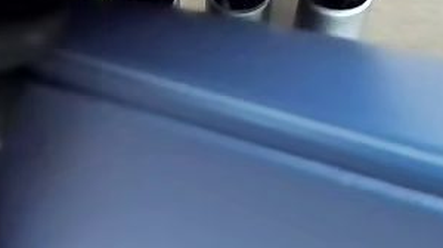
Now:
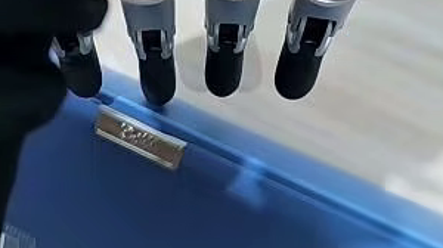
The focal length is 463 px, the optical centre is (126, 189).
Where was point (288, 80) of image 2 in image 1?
moved
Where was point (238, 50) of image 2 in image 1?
moved
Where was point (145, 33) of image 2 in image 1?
moved
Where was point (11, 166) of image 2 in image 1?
on the gripper
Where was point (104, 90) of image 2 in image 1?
moved
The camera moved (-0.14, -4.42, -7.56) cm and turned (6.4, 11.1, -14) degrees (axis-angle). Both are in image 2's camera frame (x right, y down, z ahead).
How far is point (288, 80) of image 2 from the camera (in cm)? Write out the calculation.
Match in image 1: it moved, so can't triangulate
Estimated depth ≈ 14.7 cm
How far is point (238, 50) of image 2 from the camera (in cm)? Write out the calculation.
Match in image 1: it moved, so can't triangulate
Estimated depth ≈ 15.3 cm
